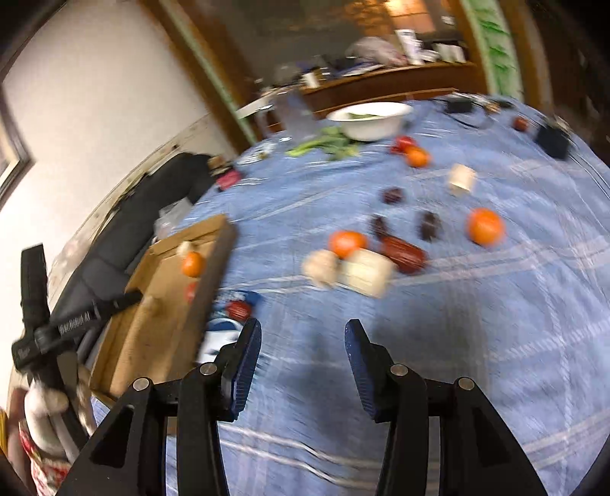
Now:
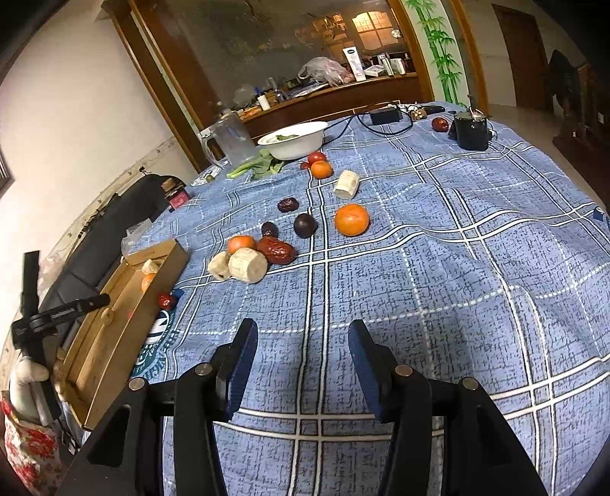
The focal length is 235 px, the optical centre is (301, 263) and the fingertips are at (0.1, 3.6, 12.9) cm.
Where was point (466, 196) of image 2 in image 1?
[571, 213]
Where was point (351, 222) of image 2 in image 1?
[488, 230]
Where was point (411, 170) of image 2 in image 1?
[515, 174]
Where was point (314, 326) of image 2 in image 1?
[470, 359]
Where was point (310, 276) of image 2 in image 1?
[453, 295]
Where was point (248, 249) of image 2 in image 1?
[369, 252]
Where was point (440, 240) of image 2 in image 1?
[566, 263]
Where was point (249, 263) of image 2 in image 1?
[378, 272]
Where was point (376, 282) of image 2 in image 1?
[523, 307]
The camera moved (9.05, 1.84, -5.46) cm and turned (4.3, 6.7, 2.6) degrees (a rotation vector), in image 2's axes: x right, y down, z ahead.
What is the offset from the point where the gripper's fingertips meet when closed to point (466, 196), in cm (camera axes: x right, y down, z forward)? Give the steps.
Same point in image 1: (571, 213)
Lens distortion: too large to triangulate
Depth by eye ≈ 18.7 cm
Right of the camera ≈ 16.6 cm
Down from the camera ≈ -6.7 cm
From the fingertips = (right, down, depth) − fingertips = (16.6, -6.7, 18.7) − (0.1, 3.6, 12.9) = (16.5, -10.3, 5.8) cm
If I closed now, would that point be between the fingertips? no
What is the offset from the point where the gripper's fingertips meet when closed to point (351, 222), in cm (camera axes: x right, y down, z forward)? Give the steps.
Same point in image 1: (488, 230)
Lens distortion: too large to triangulate
Depth by eye ≈ 22.1 cm
Right of the camera = (x − centre x) × depth ÷ focal length = (351 − 301) × 22.1 ÷ 235 = 4.7 cm
Down from the camera = (y − centre y) × depth ÷ focal length = (222 − 263) × 22.1 ÷ 235 = -3.9 cm
From the fingertips = (right, down, depth) − fingertips = (4.7, -3.9, 22.1) − (0.1, 3.6, 12.9) = (4.6, -7.5, 9.2) cm
If I closed now, would that point be between the fingertips? no
